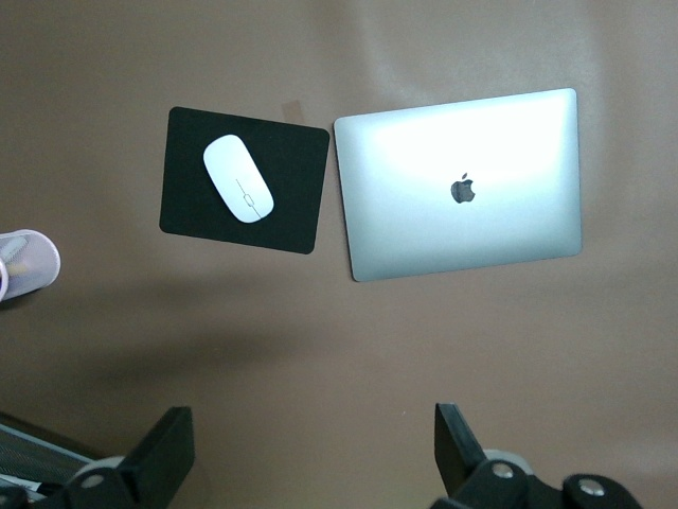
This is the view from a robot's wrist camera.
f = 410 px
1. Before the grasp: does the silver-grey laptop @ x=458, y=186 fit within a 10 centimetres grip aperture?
no
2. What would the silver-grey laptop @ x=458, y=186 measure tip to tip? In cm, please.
approximately 30.2 centimetres
